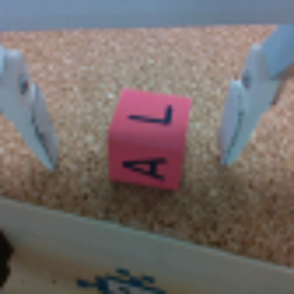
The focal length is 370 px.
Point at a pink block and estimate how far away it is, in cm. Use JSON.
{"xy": [148, 134], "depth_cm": 15.9}
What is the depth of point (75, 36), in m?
0.270
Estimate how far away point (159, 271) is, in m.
0.211
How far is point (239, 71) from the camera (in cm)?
24.8
